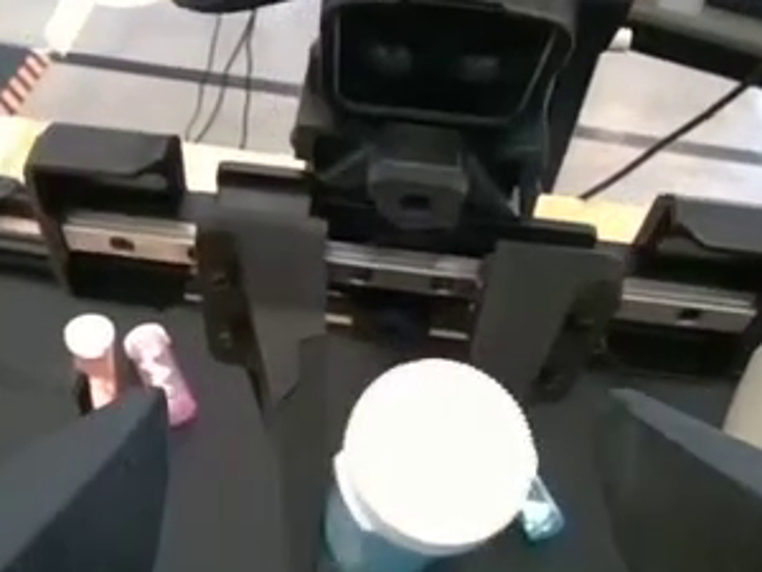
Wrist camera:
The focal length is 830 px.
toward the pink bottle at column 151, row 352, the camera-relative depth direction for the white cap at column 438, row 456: farther
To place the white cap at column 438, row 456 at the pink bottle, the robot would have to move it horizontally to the left in the image.
